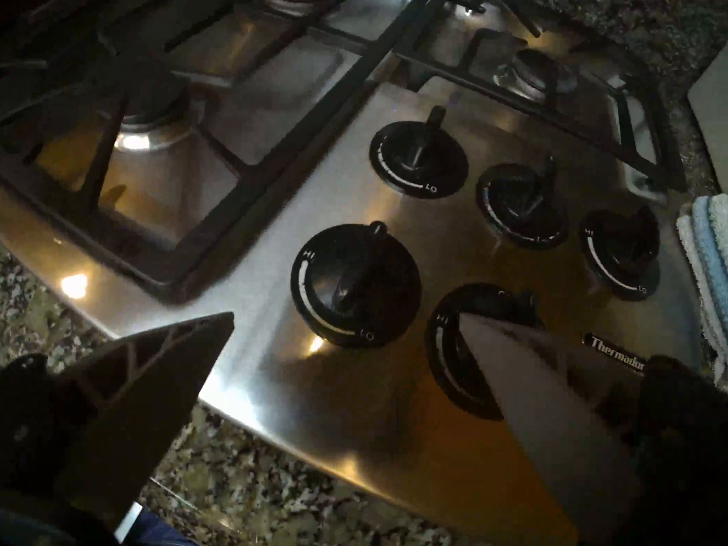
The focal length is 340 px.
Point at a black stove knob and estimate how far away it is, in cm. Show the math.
Pixel: (353, 275)
Endpoints: (291, 292), (419, 279)
Span in the image = √((419 - 291)² + (292 - 279)²) = 129 px
Actual span ≈ 6.7 cm
Distance from the camera = focal length · actual span / span in the image = 340 · 6.7 / 129 = 17.7 cm
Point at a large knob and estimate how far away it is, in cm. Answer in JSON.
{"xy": [621, 246], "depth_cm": 19.4}
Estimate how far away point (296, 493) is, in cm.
13.2
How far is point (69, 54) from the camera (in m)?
0.236
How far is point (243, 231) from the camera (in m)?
0.186
